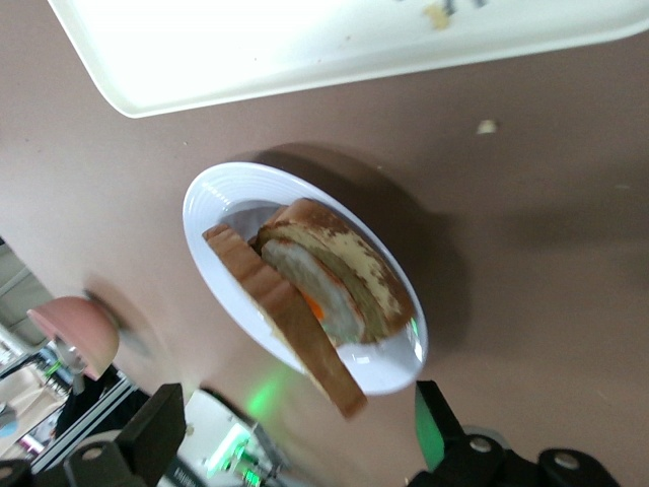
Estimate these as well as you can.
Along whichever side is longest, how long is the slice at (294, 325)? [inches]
approx. 6 inches
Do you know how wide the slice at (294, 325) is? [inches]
approx. 1 inch
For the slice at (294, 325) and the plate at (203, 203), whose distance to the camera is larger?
the plate
